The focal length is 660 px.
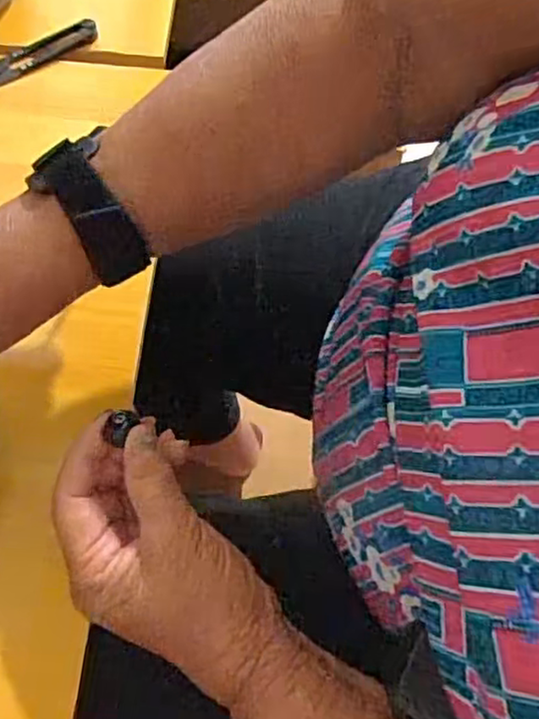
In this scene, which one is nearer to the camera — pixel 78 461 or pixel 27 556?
pixel 78 461

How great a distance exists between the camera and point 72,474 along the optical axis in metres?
0.303

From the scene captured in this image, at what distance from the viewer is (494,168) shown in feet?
0.743

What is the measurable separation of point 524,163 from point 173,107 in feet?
0.436

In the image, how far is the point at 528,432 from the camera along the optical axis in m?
0.229

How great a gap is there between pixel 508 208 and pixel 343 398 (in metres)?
0.150

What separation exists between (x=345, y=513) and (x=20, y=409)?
0.607ft

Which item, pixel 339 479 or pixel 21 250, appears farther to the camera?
pixel 339 479

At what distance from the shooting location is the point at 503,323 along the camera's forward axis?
0.239m

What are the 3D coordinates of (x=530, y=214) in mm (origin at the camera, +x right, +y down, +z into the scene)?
(78, -45, 212)

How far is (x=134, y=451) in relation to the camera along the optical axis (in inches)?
11.96

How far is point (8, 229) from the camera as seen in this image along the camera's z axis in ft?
0.880

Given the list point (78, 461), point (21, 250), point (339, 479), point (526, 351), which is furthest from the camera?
point (339, 479)

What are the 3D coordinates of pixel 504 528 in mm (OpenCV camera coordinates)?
(72, 52, 228)

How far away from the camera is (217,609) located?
0.949ft

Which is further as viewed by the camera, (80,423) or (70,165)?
(80,423)

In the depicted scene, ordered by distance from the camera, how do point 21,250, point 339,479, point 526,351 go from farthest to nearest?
point 339,479 > point 21,250 > point 526,351

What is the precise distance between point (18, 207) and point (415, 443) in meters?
0.198

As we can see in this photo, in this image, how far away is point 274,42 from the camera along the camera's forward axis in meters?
0.254

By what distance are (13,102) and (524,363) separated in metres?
0.386

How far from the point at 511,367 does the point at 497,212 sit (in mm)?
52

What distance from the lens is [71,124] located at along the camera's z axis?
1.447ft

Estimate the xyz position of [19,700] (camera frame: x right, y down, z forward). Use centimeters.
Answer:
(-12.1, 16.1, 31.5)
